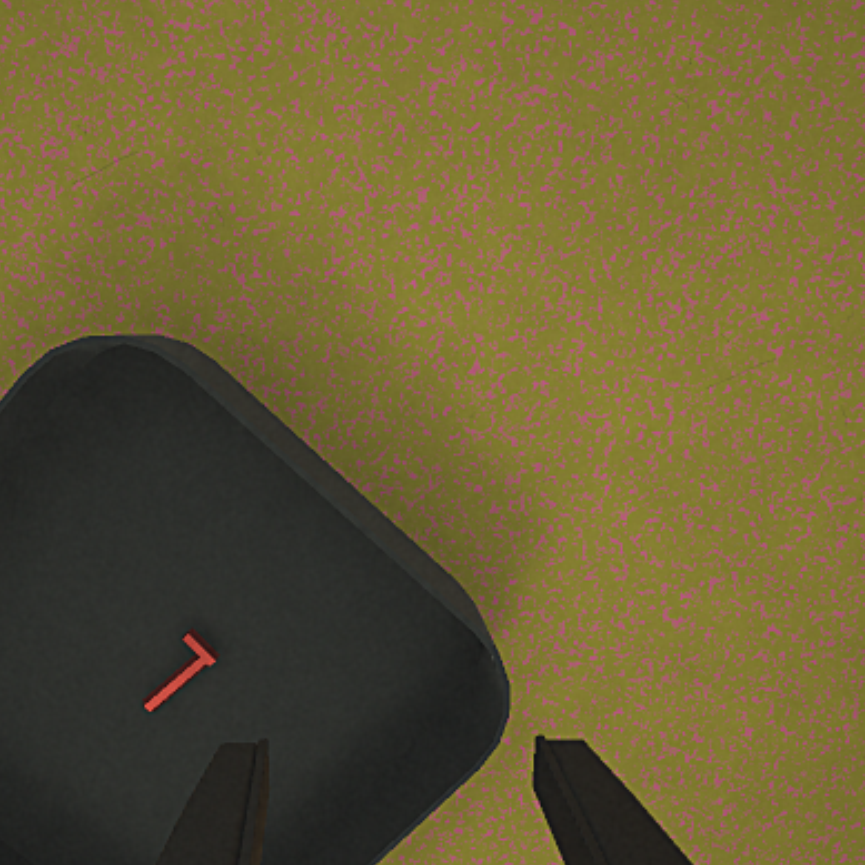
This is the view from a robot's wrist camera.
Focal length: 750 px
Query: How far is the hex key displaced sideways from the gripper fingers?
A: right by 6.9 centimeters
B: left by 6.9 centimeters
Result: B
Query: sideways move needed to align with the tray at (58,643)?
A: left by 12.2 centimeters
B: right by 12.2 centimeters
Result: A
Query: How would you describe where point (332,763) is, relative to the fingers, on all three gripper axes?
A: left by 1.0 centimeters, down by 12.0 centimeters, forward by 17.6 centimeters
B: left by 1.0 centimeters, up by 12.0 centimeters, forward by 17.6 centimeters
Result: A
